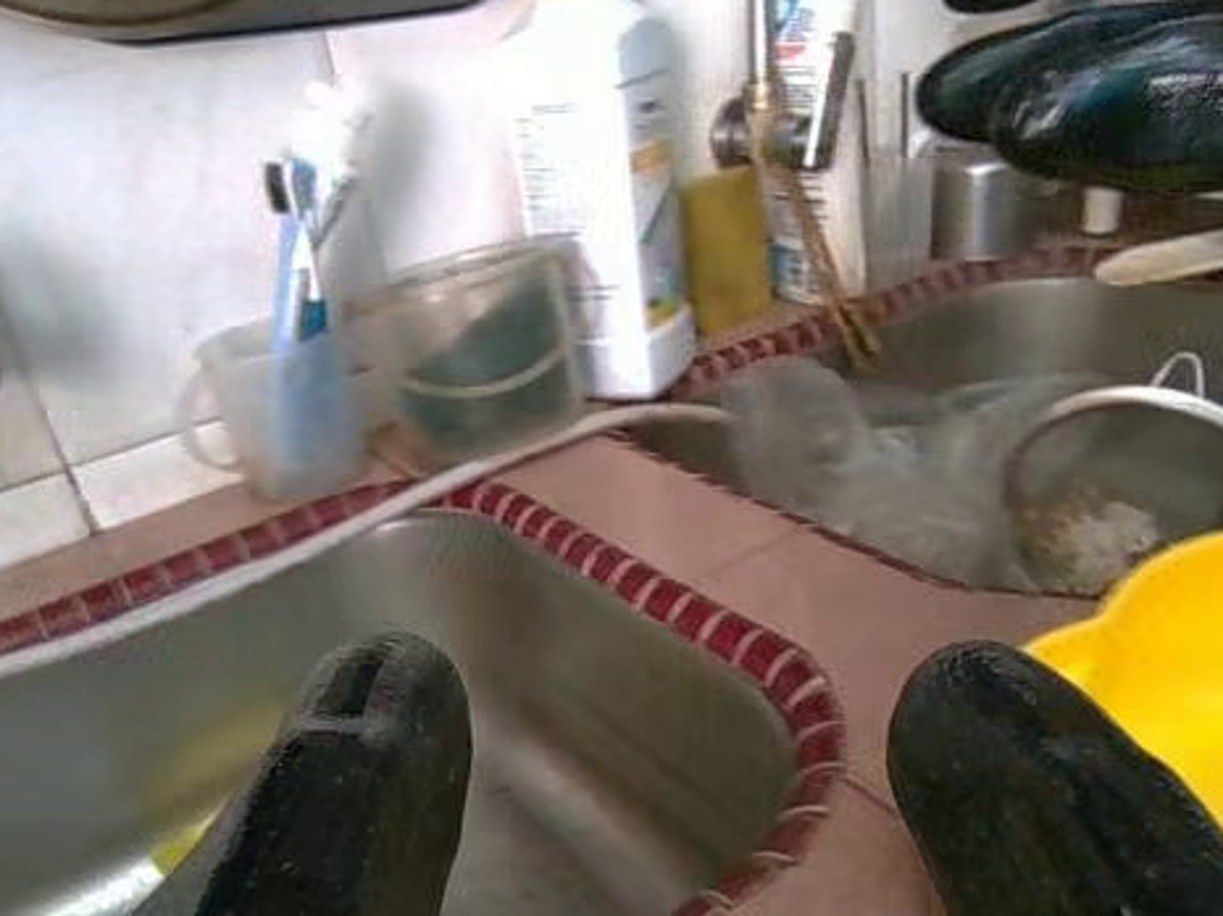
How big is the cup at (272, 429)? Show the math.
Actual size ≈ 8.6 cm
Endpoints: (272, 327), (272, 498)
Size in pixels = 498 - 327 = 171 px
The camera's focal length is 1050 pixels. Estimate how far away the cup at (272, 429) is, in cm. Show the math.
Distance from the camera = focal length · actual size / size in pixels = 1050 · 8.6 / 171 = 52.8 cm
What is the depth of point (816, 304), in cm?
70.2
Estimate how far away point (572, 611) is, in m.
0.475
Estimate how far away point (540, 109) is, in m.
0.534
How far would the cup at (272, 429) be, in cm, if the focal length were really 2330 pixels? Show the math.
Distance from the camera = focal length · actual size / size in pixels = 2330 · 8.6 / 171 = 117.2 cm
